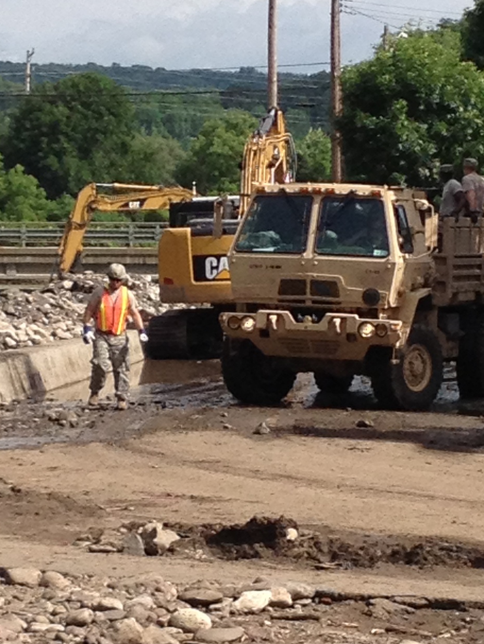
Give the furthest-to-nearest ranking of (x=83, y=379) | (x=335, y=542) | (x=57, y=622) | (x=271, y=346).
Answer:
(x=83, y=379), (x=271, y=346), (x=335, y=542), (x=57, y=622)

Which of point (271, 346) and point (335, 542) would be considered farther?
point (271, 346)

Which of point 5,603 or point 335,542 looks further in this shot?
point 335,542

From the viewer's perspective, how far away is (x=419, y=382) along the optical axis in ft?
92.3

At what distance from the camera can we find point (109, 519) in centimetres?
1787

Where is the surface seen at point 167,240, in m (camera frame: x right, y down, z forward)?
(-1.10, -1.21, 36.60)

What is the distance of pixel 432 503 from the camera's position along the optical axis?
745 inches

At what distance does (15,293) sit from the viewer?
55.6m

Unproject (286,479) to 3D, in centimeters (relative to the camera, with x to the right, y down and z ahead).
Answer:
(37, 132, 2070)

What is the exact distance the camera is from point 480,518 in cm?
1794

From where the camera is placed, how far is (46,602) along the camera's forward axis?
1327cm

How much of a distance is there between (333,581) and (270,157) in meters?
27.8

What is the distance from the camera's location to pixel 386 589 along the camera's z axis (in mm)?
14188

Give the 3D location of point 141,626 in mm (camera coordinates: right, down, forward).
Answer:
(-504, 1530, 12463)

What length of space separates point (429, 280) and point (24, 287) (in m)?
39.2

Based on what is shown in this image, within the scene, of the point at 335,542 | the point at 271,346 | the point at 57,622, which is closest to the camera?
the point at 57,622

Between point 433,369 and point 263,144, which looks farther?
point 263,144

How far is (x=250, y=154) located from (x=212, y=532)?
24.0m

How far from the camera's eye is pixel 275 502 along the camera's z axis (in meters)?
19.0

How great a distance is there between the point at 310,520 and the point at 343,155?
34.2 meters

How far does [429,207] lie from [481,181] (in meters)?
3.15

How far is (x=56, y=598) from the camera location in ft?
44.0

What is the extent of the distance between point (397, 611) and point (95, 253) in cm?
6454
